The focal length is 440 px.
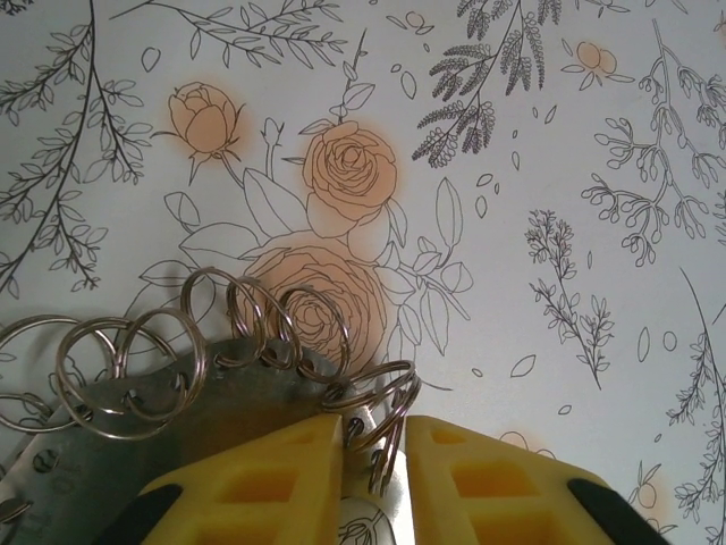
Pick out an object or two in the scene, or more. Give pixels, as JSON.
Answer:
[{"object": "thin split ring", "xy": [383, 422]}, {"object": "keyring", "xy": [262, 330]}]

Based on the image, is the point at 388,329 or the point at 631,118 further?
the point at 631,118

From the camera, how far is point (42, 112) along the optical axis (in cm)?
10.1

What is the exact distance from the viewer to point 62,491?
8.7cm

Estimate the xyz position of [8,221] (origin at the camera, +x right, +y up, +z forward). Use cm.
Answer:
(-7.8, 1.1, 9.5)

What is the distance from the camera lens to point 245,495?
0.240 ft

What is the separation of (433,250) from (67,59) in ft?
0.336

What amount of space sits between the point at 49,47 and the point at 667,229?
7.46 inches

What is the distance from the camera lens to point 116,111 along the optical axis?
0.106 metres

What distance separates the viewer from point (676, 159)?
15.9cm

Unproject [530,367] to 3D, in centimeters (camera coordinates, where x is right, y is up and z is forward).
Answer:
(4.6, -2.7, 12.4)

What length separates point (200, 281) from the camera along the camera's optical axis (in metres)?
0.104

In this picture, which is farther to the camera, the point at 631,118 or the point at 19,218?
the point at 631,118

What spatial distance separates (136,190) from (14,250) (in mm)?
28

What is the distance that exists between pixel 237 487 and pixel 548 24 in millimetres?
171

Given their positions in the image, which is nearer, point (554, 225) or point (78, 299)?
point (78, 299)

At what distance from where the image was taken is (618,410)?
0.130 meters

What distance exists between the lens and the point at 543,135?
14.3cm
